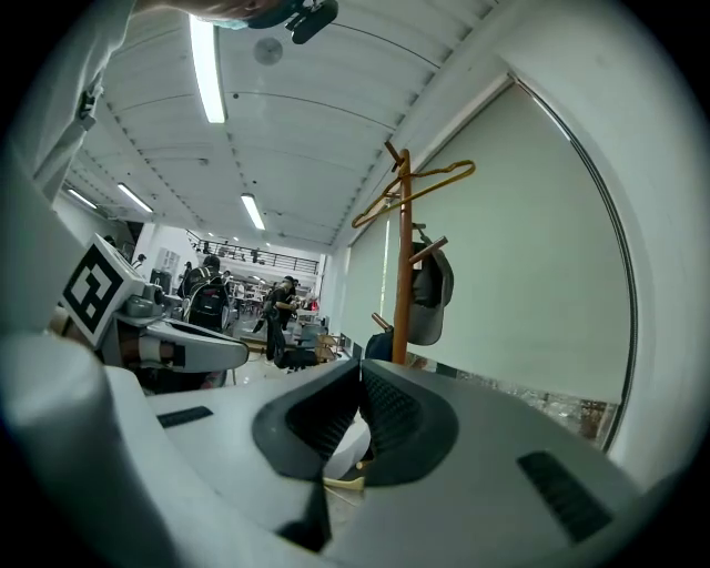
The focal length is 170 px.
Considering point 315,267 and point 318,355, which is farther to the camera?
point 315,267

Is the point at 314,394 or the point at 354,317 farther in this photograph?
the point at 354,317

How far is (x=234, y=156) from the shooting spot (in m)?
1.675

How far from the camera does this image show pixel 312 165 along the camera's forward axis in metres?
1.932

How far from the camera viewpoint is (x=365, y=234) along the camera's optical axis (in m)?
2.742

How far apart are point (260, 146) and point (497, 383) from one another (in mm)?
2966

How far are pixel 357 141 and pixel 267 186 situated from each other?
168.7 centimetres

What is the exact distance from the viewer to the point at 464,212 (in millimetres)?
897

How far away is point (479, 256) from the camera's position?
76.6 cm

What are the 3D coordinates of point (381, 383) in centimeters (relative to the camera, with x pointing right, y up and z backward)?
(1.2, -5.7, -8.2)

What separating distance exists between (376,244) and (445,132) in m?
1.462

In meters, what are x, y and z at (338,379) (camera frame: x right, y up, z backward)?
(-0.011, -0.055, -0.083)

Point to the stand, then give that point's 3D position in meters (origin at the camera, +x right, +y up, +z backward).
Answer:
[401, 255], at (0.102, 0.055, -0.398)

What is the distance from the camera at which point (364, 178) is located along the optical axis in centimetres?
209.7

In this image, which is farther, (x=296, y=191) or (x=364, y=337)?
(x=296, y=191)

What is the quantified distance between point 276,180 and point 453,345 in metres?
2.924

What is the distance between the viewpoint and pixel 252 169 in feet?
6.362

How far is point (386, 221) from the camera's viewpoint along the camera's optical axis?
6.581ft
